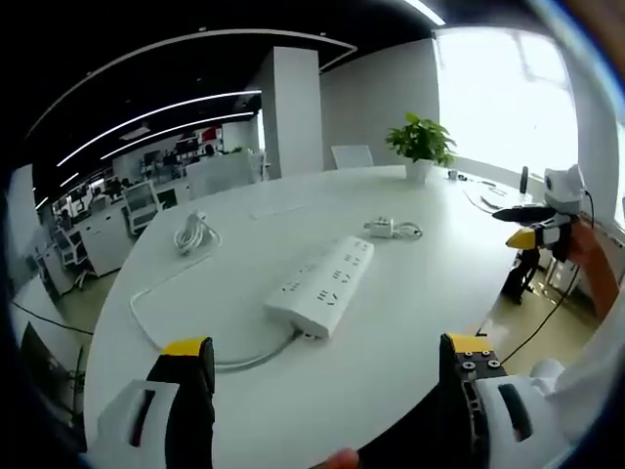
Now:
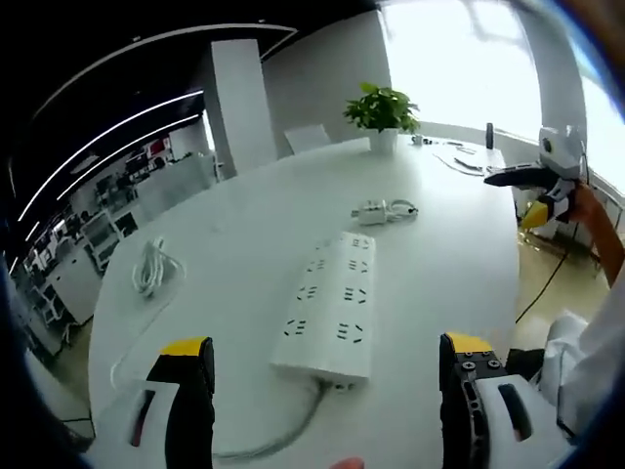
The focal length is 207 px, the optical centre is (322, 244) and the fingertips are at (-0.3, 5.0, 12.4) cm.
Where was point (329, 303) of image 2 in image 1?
[320, 277]
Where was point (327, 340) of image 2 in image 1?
[309, 297]
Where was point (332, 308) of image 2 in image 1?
[320, 280]
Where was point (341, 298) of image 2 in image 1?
[330, 275]
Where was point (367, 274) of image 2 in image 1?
[357, 266]
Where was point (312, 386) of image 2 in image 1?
[288, 328]
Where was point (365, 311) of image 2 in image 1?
[344, 288]
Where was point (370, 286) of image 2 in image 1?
[356, 275]
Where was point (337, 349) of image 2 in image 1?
[314, 304]
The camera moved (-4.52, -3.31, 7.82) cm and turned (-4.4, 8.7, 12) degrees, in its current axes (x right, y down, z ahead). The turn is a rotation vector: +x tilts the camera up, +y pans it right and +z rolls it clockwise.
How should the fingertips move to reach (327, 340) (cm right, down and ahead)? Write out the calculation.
Same point in image 1: (309, 297)
Lens distortion: too large to triangulate
Depth by eye ≈ 17.0 cm
Right of the camera ≈ 0.4 cm
Down from the camera ≈ 8.5 cm
From the fingertips = (right, down, depth) − fingertips = (0.4, 8.5, 17.0) − (-0.3, 5.0, 12.4) = (0.7, 3.5, 4.6) cm
Between the fingers? no
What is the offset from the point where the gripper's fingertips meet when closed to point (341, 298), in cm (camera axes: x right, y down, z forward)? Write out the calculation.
Same point in image 1: (330, 275)
Lens distortion: small
Without the rotation = (330, 275) rotated by (4.4, -8.7, -12) degrees = (303, 260)
Parallax in x = 303 − 341 = -38 px
Pixels from centre = 303 − 322 = -19 px
Depth = (focal length × move right − pixels from centre × move ahead) ÷ parallax = (207 × (-4.52) − (-19) × 7.82) ÷ (-38) = (-935.64 − (-148.58)) ÷ (-38) = -787.06 ÷ (-38) = 20.7 cm
Right of the camera ≈ 1.9 cm
Down from the camera ≈ 5.6 cm
From the fingertips = (right, down, depth) − fingertips = (1.9, 5.6, 20.7) − (-0.3, 5.0, 12.4) = (2.2, 0.6, 8.3) cm
Between the fingers? no
